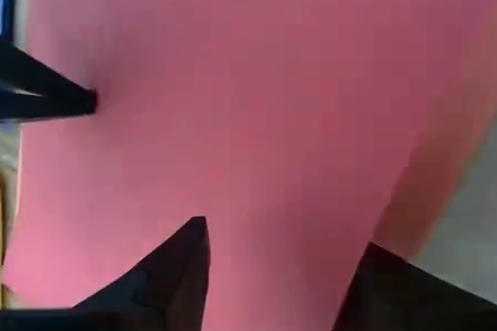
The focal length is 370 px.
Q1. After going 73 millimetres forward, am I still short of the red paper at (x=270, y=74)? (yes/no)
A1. No.

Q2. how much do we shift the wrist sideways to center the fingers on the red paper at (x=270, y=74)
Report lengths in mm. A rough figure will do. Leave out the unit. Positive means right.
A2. 4

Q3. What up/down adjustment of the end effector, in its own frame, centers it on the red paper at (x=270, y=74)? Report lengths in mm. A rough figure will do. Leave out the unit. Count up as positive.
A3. 43

